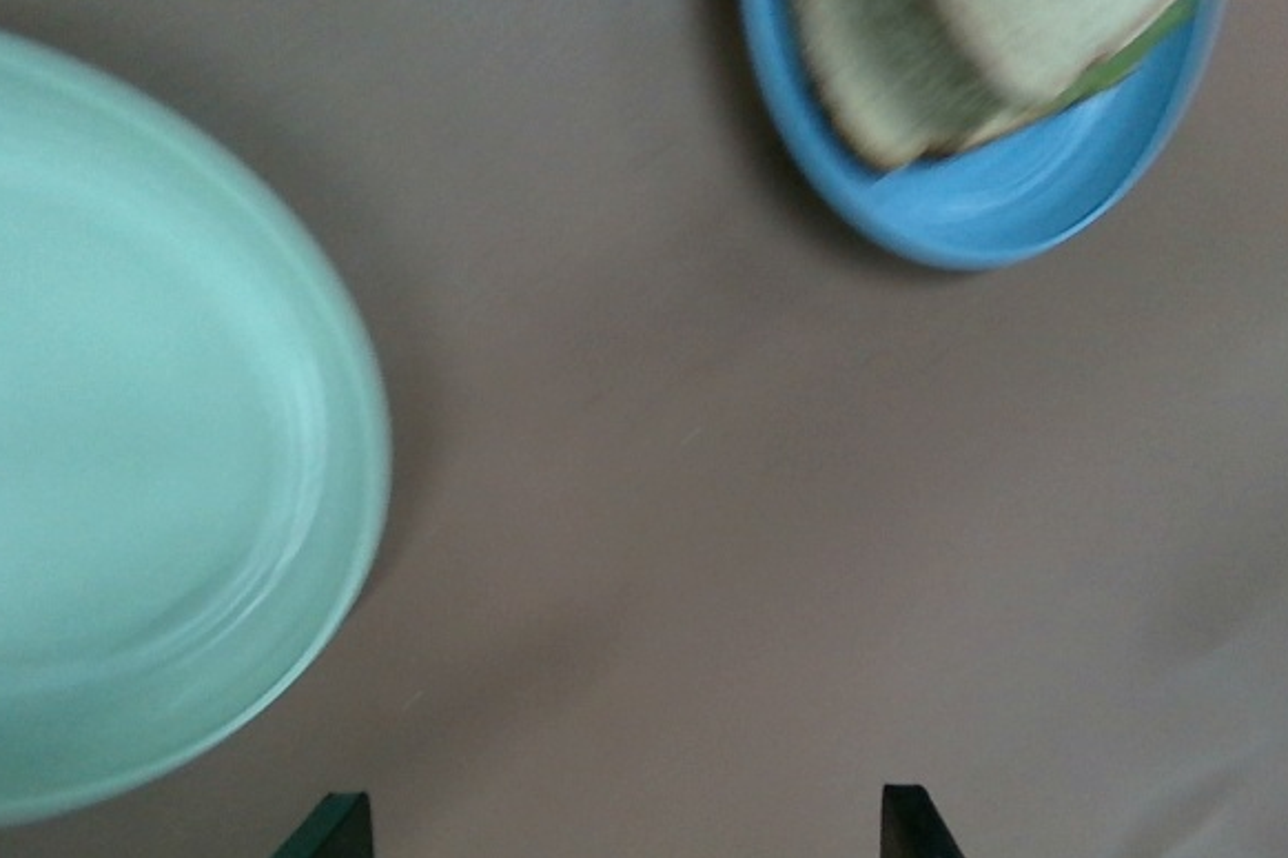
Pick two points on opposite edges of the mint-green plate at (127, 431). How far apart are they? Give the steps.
Real span ≈ 17.8 cm
Edge pixels: (180, 118), (180, 763)
Span in pixels = 763 - 118 = 645 px
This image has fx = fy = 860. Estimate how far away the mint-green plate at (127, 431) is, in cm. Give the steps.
Depth = focal length × real span / span in pixels = 860 × 17.8 / 645 = 23.7 cm
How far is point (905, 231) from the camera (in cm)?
30.5
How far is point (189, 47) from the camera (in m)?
0.22
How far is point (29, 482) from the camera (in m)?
0.23
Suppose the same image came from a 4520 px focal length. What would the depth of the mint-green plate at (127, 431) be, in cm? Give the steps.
Depth = focal length × real span / span in pixels = 4520 × 17.8 / 645 = 124.7 cm
